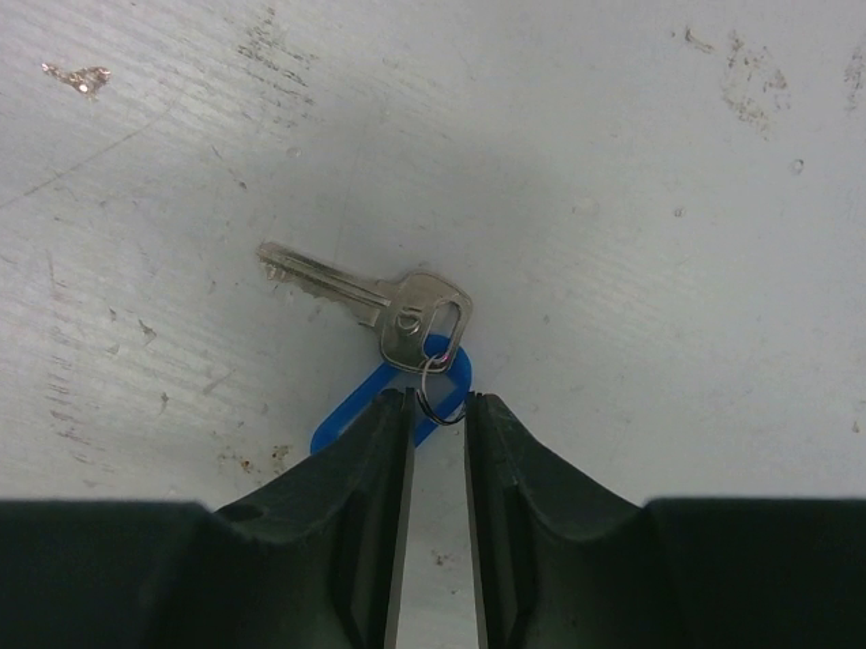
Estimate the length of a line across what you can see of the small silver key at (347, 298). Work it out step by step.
Physical size ≈ 5.0 cm
Edge pixels: (267, 271), (461, 336)
Size in the image = √((461 − 267)² + (336 − 271)²) = 205 px
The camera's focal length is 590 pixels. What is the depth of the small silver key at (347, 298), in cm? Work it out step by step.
Depth = focal length × physical size / size in the image = 590 × 5.0 / 205 = 14.4 cm
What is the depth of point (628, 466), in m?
0.176
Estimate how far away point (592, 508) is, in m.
0.074
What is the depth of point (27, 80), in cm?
11.6
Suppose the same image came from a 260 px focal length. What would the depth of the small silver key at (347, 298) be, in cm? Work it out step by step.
Depth = focal length × physical size / size in the image = 260 × 5.0 / 205 = 6.3 cm
